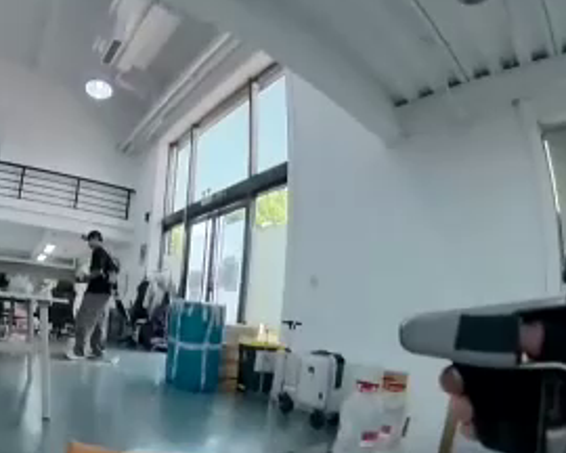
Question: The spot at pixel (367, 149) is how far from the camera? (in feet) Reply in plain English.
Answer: 11.4 feet from the camera.

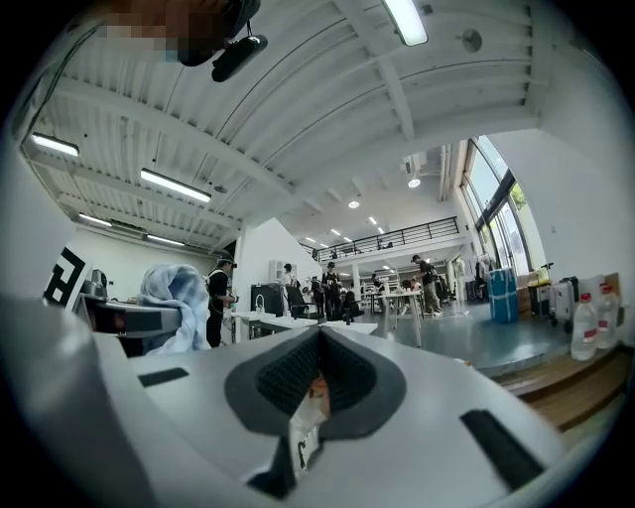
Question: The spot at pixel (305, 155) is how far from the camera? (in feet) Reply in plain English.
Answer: 6.2 feet from the camera.

